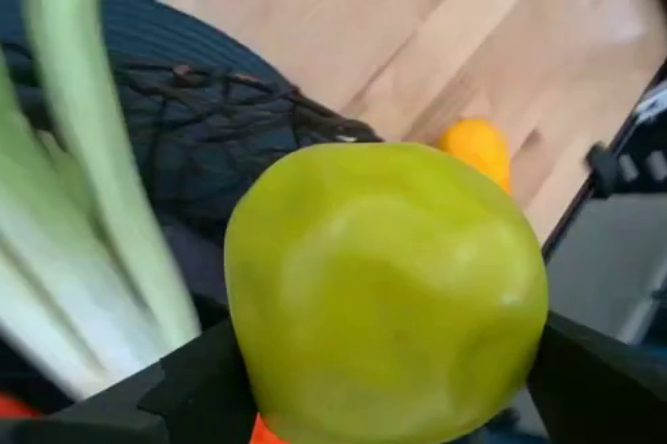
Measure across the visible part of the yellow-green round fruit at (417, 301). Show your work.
Real size: about 6.1 cm
Edges: (234, 331), (547, 280)
Apparent size = sqrt((547 - 234)^2 + (331 - 280)^2) = 317 px
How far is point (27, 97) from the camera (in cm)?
12.6
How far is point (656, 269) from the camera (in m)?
2.082
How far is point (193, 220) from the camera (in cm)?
24.9
